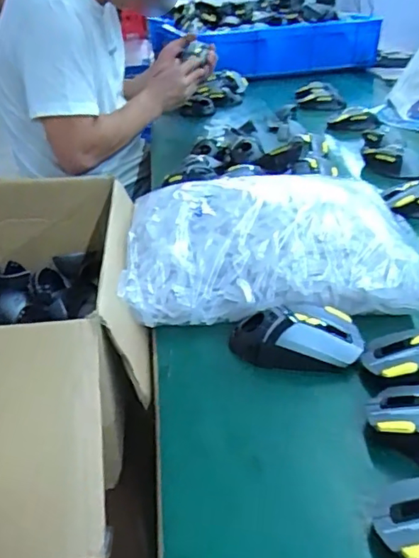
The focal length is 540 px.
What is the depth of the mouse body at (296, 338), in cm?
50.7
